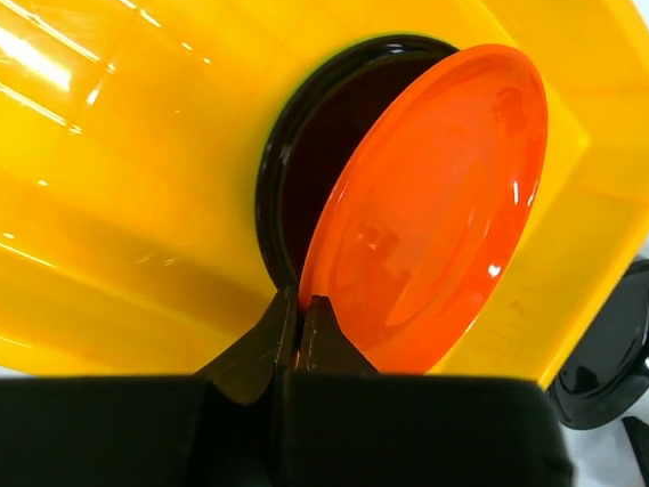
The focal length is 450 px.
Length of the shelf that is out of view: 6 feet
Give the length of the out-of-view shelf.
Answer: 6 feet
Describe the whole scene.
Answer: A dark gripper is at the rim of a tilted orange plate, over a glossy yellow bin. A dark round dish lies in the bin behind the plate. Another black object sits on a pale surface outside the bin at the right.
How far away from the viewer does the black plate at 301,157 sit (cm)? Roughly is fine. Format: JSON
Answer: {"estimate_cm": 20}
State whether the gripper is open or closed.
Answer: The gripper looks closed, or nearly so, at the rim of the plate.
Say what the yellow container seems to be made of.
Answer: It seems to be made of shiny plastic.
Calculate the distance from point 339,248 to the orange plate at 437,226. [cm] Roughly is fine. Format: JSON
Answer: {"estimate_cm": 6}
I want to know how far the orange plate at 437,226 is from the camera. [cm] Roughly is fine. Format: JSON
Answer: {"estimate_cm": 20}
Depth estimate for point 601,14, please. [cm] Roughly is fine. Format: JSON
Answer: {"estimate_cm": 20}
